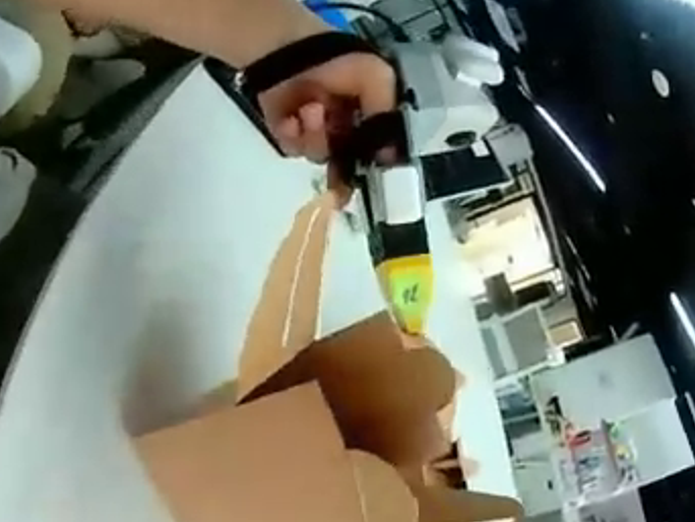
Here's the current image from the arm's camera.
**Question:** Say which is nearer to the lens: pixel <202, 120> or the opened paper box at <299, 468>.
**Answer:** opened paper box at <299, 468>

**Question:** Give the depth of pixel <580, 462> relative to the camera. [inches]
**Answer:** 123.5

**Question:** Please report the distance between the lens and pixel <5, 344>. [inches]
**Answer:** 10.1

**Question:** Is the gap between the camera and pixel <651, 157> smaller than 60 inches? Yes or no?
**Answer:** no

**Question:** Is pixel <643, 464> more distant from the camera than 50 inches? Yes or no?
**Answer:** yes

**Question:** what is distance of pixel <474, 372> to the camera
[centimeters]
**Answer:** 103.3

